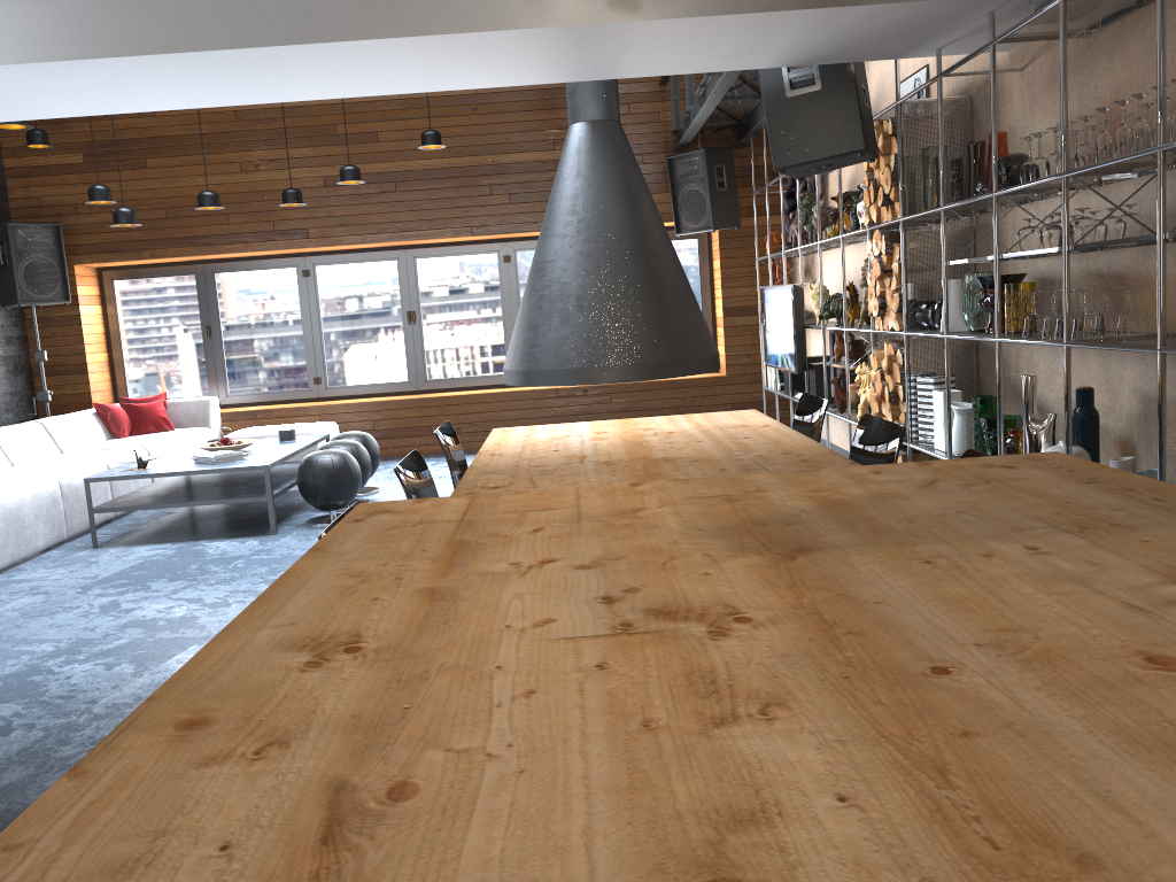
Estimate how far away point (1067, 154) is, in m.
3.879
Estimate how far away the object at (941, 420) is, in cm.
494.4
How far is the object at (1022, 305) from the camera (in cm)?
412.0
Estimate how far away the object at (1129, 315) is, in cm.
356.4
